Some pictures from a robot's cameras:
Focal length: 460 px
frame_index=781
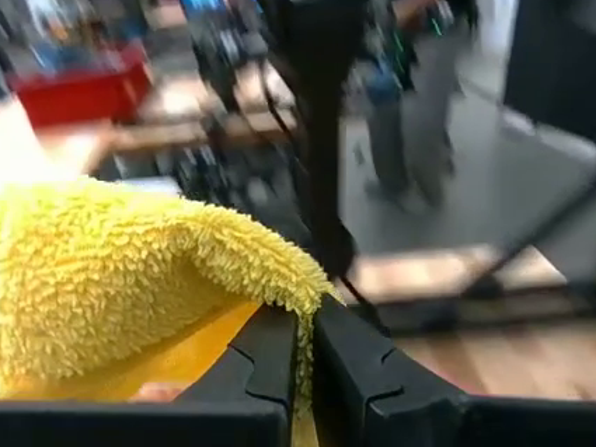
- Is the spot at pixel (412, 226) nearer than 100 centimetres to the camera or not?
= No.
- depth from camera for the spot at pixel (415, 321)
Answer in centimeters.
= 58.5
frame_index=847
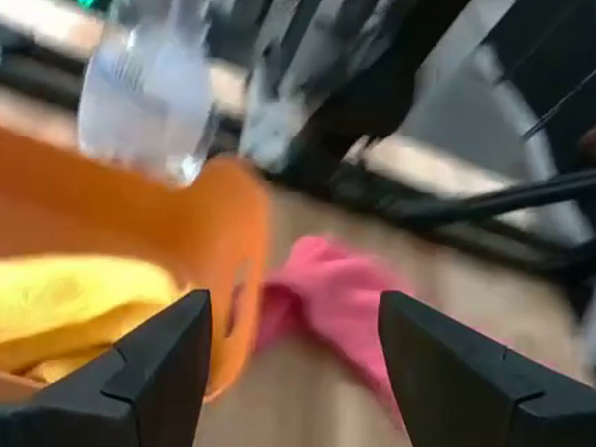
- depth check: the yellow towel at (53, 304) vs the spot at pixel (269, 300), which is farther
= spot at pixel (269, 300)
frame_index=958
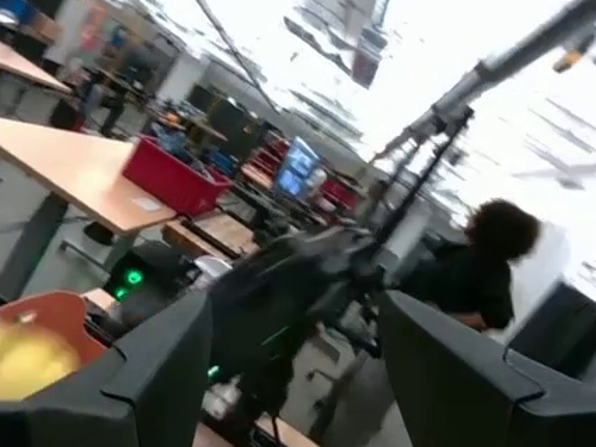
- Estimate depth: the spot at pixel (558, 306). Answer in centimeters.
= 359.1
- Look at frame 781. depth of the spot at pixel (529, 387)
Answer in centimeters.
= 51.9
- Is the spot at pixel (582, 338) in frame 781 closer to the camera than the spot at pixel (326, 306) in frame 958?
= No.
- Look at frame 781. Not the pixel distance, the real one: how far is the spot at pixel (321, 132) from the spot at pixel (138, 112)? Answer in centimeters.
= 155.1
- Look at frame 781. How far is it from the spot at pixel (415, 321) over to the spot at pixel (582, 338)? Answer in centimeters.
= 19.9
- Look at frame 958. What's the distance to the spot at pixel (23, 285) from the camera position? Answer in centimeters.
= 180.2
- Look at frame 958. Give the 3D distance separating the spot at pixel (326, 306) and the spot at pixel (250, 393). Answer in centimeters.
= 48.2
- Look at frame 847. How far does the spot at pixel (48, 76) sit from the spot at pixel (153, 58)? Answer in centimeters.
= 17.1
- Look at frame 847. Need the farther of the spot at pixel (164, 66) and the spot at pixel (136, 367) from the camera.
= spot at pixel (164, 66)
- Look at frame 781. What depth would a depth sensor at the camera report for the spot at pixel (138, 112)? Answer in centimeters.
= 178.6
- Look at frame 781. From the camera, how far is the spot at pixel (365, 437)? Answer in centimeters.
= 6.1
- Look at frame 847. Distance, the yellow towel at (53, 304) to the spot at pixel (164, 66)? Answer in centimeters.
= 18.9
